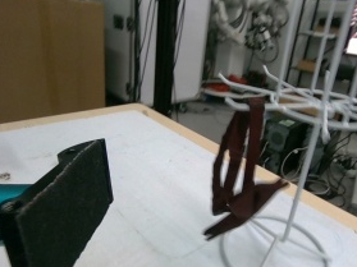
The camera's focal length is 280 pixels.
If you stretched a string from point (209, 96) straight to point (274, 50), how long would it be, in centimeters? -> Somewhere around 108.2 centimeters.
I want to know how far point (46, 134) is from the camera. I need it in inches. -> I'd estimate 24.0 inches.
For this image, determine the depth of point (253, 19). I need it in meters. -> I'd estimate 3.310 meters.
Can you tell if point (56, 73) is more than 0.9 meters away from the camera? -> yep
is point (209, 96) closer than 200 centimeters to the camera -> nope
